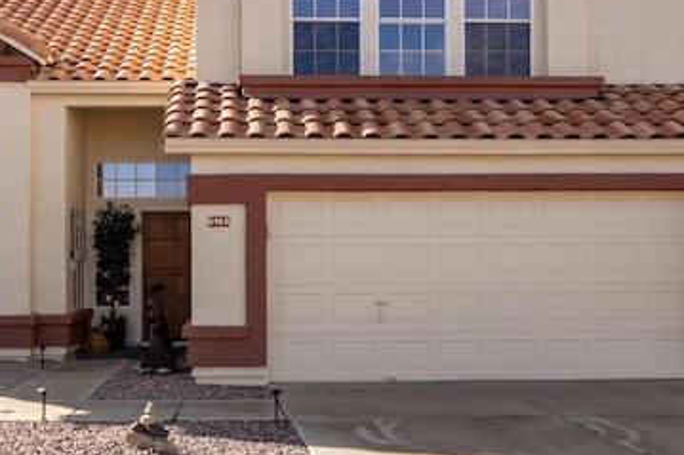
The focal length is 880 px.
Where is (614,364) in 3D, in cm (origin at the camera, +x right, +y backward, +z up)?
(352, -1179, -176)

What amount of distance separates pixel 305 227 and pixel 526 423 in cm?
371

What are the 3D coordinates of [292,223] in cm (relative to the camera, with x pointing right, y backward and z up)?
(-64, -1125, 5)

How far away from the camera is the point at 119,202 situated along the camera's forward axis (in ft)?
48.2

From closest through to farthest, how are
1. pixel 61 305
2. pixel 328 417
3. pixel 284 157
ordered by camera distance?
pixel 328 417 < pixel 284 157 < pixel 61 305

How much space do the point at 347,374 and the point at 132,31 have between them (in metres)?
7.52

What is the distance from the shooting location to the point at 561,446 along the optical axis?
8.25 metres

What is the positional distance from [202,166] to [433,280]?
329 cm

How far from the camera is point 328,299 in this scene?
11.3 metres

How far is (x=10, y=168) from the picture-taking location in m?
12.9

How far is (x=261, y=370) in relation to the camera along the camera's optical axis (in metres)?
11.0

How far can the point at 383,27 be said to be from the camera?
12.3 meters

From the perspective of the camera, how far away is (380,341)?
11412 millimetres

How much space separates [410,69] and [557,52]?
2.09 metres

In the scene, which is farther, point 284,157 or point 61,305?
point 61,305

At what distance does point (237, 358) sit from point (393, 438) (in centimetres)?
313

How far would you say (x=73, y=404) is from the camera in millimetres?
9726

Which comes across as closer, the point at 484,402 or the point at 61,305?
the point at 484,402

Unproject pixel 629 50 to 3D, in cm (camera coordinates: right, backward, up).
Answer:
(419, -1298, 260)

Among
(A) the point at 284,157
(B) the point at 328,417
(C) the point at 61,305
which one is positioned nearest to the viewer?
(B) the point at 328,417

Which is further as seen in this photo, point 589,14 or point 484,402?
point 589,14

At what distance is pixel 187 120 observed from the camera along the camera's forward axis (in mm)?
10899

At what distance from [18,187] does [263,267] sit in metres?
4.45
